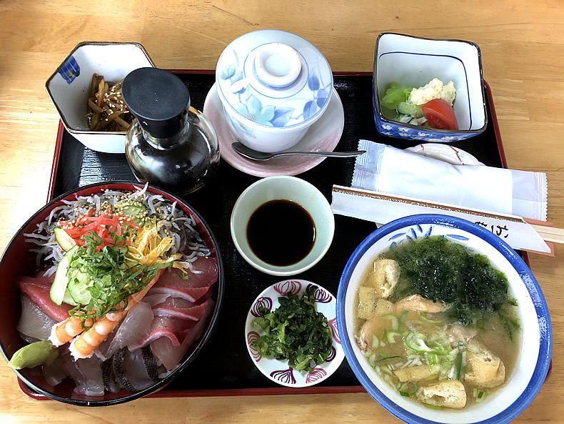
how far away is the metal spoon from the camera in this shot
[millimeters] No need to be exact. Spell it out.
four hundred fifty-six millimetres
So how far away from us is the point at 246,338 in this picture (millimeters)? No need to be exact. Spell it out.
four hundred eleven millimetres
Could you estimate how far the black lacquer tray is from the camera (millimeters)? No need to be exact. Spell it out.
four hundred thirty-nine millimetres
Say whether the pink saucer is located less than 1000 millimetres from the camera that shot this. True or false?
true
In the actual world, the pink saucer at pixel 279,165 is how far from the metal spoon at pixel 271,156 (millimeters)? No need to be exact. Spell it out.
fifteen millimetres
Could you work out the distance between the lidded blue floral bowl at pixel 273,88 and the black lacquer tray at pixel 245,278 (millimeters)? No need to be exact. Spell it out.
one hundred fifty-two millimetres
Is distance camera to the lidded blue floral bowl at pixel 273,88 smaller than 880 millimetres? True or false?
true
